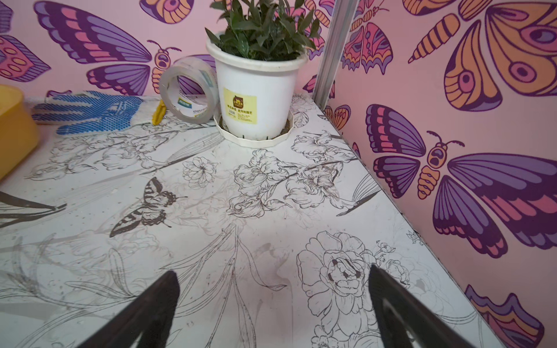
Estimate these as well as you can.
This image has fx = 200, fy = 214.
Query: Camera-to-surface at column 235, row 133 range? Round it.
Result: Roughly 37cm.
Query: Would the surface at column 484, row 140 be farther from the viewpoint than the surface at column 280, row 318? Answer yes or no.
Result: yes
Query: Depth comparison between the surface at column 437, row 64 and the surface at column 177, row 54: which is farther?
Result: Farther: the surface at column 177, row 54
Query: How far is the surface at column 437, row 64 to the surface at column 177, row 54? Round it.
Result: I'd say 48cm.
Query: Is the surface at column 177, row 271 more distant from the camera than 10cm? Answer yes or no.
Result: yes
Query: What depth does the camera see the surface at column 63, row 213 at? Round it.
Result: I'd estimate 24cm.
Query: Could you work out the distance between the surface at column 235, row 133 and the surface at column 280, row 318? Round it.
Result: Around 28cm.
